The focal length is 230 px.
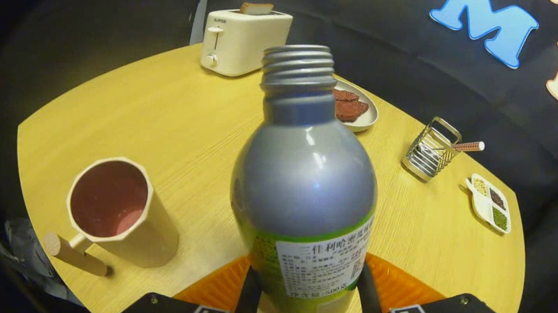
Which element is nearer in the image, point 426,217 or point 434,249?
point 434,249

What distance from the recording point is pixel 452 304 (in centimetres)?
5.2

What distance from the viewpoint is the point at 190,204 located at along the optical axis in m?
0.261

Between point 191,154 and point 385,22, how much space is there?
0.675 meters

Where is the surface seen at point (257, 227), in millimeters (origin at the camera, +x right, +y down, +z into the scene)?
(-9, 30, 80)

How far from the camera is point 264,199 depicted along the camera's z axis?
0.076 m

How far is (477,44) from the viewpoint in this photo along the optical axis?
385 millimetres

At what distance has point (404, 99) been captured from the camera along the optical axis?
0.630m

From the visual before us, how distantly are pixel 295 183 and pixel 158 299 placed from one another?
0.283 ft

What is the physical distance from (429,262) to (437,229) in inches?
2.75

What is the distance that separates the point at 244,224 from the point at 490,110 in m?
0.760

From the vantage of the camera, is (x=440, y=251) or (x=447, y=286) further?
(x=440, y=251)

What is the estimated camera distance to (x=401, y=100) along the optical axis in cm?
63.7

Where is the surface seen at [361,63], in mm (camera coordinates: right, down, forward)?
(258, -356, 654)

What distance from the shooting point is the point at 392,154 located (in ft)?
1.293

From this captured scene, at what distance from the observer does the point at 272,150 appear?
0.261 ft

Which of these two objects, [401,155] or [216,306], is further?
[401,155]
